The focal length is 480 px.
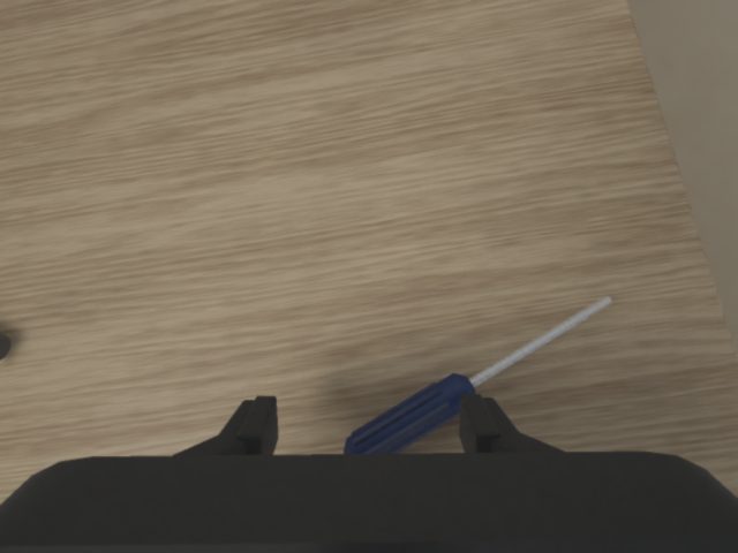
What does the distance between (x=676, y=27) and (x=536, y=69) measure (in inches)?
15.94

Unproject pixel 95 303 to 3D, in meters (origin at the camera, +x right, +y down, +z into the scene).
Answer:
(-0.106, 0.011, 0.187)

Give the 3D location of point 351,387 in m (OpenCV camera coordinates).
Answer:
(-0.006, 0.039, 0.171)

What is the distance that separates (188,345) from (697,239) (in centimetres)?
18.8

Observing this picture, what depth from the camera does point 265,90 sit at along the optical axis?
0.20m

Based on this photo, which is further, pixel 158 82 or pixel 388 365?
pixel 158 82

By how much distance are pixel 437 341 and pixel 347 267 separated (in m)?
0.04

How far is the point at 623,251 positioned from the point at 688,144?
1.334 ft

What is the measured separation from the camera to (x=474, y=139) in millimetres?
187

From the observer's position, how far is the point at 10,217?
0.20 metres

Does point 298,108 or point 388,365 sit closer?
point 388,365

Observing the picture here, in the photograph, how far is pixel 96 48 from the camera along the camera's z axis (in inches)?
8.41

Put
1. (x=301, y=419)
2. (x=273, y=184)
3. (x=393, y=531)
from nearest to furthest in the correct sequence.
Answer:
(x=393, y=531) → (x=301, y=419) → (x=273, y=184)

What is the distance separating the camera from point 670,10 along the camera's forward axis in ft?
1.58

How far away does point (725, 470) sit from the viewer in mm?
154

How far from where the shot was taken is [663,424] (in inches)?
6.25

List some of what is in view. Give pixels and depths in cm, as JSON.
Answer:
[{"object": "screwdriver", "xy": [443, 399], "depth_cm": 15.5}]

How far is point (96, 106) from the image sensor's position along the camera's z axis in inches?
8.15
